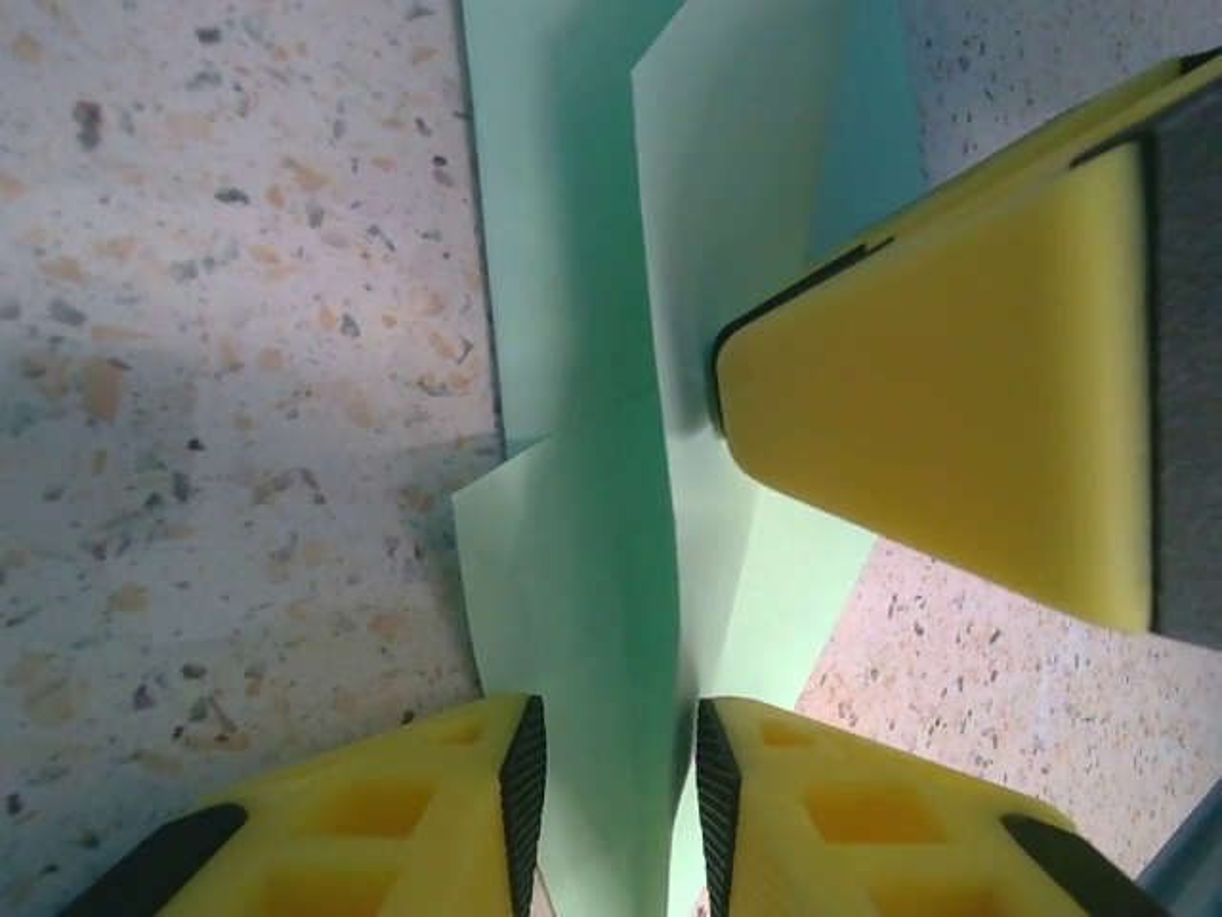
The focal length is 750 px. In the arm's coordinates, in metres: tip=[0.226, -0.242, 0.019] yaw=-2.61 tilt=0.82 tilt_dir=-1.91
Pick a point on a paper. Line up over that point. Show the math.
Paper: pixel (638, 581)
Where the gripper would land: (581, 713)
Gap right in the image ≈ 0.007 m
Gap up in the image ≈ 0.018 m
Image right, in the arm's axes = (cos(yaw), sin(yaw)) = (cos(-2.61), sin(-2.61)) = (-0.862, -0.507)
Image up, in the arm's axes = (-sin(yaw), cos(yaw)) = (0.507, -0.862)
Move = gap right × image right + gap up × image up = 0.007 × (-0.862, -0.507) + 0.018 × (0.507, -0.862) = (0.003, -0.019) m
Goal = tip + move = (0.226, -0.242) + (0.003, -0.019) = (0.229, -0.261) m
Distance to move = √(0.003² + (-0.019)²) = 0.019 m
Already lined up (within 0.02 m)? 0.019 < 0.02, so yes
